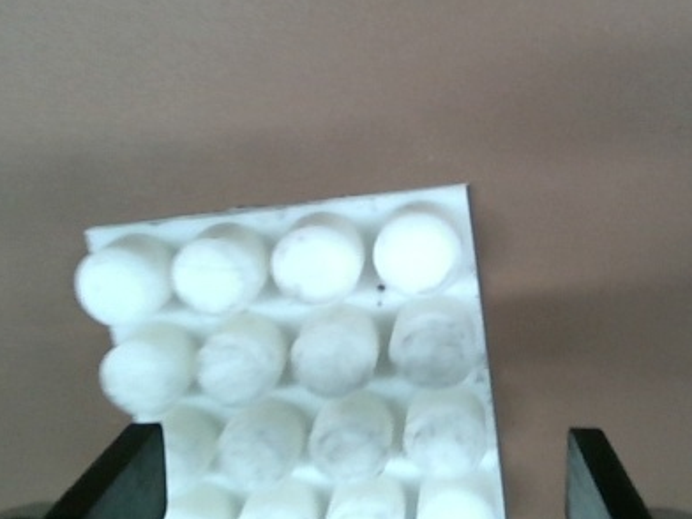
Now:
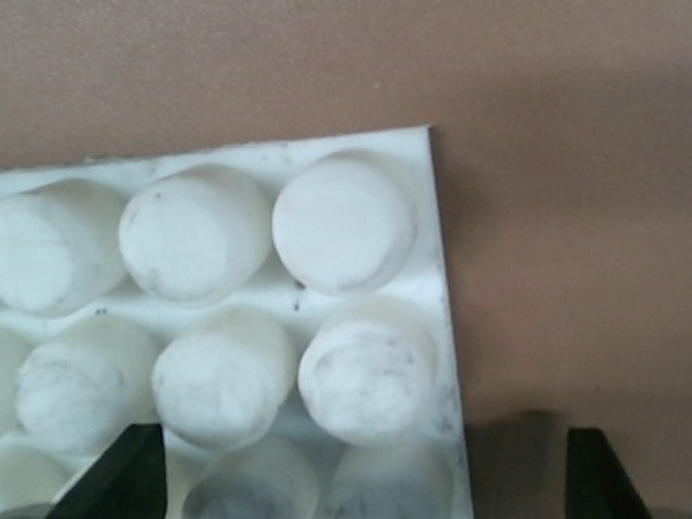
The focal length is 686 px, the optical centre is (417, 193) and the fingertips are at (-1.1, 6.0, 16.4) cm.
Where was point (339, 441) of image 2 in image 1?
[415, 388]
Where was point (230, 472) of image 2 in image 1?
[343, 413]
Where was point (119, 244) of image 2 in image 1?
[271, 268]
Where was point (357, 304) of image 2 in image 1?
[426, 301]
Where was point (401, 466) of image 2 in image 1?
[456, 404]
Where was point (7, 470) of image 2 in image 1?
[183, 421]
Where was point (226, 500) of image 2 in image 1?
[342, 431]
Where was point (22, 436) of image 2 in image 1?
[196, 397]
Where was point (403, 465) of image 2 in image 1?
[458, 402]
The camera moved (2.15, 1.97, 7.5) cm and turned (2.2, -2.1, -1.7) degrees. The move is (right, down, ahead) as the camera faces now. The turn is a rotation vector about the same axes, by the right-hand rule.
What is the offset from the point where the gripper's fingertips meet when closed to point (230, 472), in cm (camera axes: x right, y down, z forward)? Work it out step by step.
Match in image 1: (343, 413)
Lens distortion: small
With the camera's turn undone = (343, 413) rotated by (-2.2, 2.1, 1.7) degrees = (361, 440)
Disparity in x = 361 − 230 = 131 px
Pixels from centre = 361 − 417 = -56 px
Depth = (focal length × move right − pixels from centre × move ahead) ÷ disparity = (686 × 2.15 − (-56) × 7.5) ÷ 131 = (1474.9 − (-420)) ÷ 131 = 1894.9 ÷ 131 = 14.5 cm
Right of the camera = (x − centre x) × depth ÷ focal length = (230 − 417) × 14.5 ÷ 686 = -4.0 cm
Down from the camera = (y − centre y) × depth ÷ focal length = (472 − 193) × 14.5 ÷ 686 = 5.9 cm
Offset = (right, down, depth) − fingertips = (-4.0, 5.9, 14.5) − (-1.1, 6.0, 16.4) = (-2.9, -0.1, -1.9) cm
If I closed now, would that point be between the fingertips? maybe
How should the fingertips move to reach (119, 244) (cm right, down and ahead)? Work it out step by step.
Match in image 1: (271, 268)
Lens distortion: small
With the camera's turn undone = (271, 268) rotated by (-2.2, 2.1, 1.7) degrees = (294, 290)
Disparity in x = 294 − 119 = 175 px
Pixels from centre = 294 − 417 = -123 px
Depth = (focal length × move right − pixels from centre × move ahead) ÷ disparity = (686 × 2.15 − (-123) × 7.5) ÷ 175 = (1474.9 − (-922.5)) ÷ 175 = 2397.4 ÷ 175 = 13.7 cm
Right of the camera = (x − centre x) × depth ÷ focal length = (119 − 417) × 13.7 ÷ 686 = -6.0 cm
Down from the camera = (y − centre y) × depth ÷ focal length = (244 − 193) × 13.7 ÷ 686 = 1.0 cm
Offset = (right, down, depth) − fingertips = (-6.0, 1.0, 13.7) − (-1.1, 6.0, 16.4) = (-4.9, -5.0, -2.7) cm
If I closed now, would that point be between the fingertips? no
